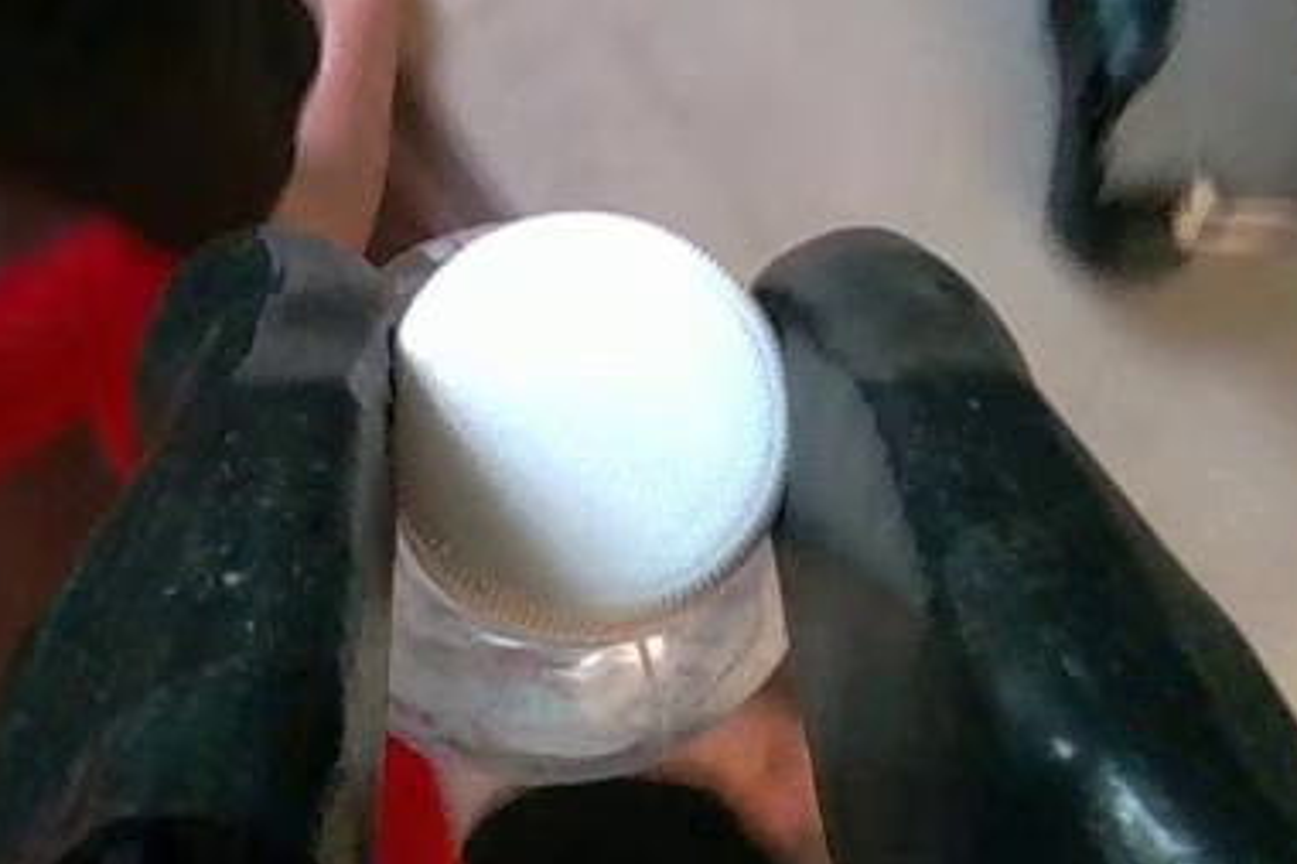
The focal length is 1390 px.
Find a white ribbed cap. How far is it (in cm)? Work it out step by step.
Position in the image: (592, 425)
Edges: (588, 213), (588, 636)
Size in the image = 636 − 213 = 423 px
True size ≈ 2.9 cm
Depth = focal length × true size ÷ size in the image = 1390 × 2.9 ÷ 423 = 9.5 cm
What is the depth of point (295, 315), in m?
0.083
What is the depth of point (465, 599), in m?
0.087
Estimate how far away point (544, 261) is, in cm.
9.3
